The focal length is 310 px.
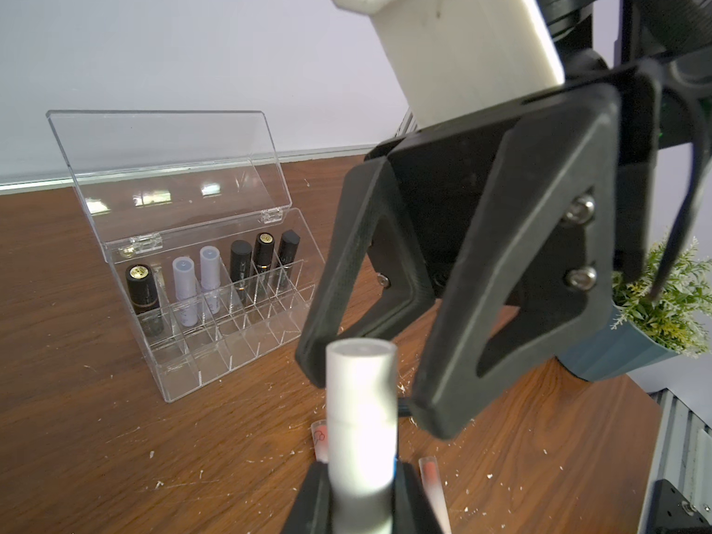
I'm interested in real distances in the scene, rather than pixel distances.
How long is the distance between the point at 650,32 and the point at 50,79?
519 mm

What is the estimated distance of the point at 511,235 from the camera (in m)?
0.071

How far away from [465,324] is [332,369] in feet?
0.106

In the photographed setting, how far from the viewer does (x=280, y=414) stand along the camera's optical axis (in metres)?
0.302

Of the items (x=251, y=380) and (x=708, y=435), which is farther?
(x=708, y=435)

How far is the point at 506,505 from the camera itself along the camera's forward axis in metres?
0.319

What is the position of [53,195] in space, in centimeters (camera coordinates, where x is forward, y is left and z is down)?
(38.4, 35.9, -7.9)

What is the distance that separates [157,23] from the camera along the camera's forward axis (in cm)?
39.0

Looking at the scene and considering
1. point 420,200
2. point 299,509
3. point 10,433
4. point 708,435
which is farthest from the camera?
point 708,435

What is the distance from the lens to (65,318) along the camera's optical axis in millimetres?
299

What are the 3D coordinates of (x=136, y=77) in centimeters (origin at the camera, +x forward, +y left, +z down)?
(41.0, 27.2, -21.8)

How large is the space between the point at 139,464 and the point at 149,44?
16.96 inches

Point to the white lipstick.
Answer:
(360, 407)

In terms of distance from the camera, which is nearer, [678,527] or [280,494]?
[280,494]

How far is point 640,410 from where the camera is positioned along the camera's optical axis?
48.7 cm

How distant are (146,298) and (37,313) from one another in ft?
0.382

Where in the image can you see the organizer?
(209, 360)

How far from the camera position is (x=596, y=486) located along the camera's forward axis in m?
0.371

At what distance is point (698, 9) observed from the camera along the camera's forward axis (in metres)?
0.121
